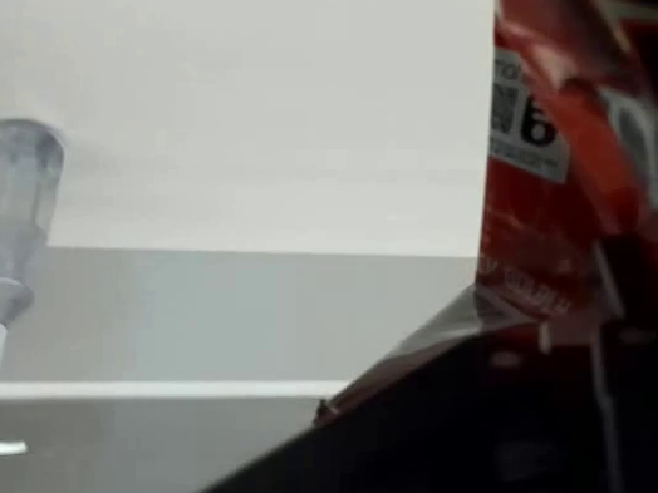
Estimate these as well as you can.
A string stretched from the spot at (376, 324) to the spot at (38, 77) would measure 26.8 cm.
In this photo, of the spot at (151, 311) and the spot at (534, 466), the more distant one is the spot at (151, 311).
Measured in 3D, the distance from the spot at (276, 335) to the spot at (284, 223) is 7.5 cm.
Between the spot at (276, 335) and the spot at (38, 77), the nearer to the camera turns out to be the spot at (38, 77).
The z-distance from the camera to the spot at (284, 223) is 63.2 cm.
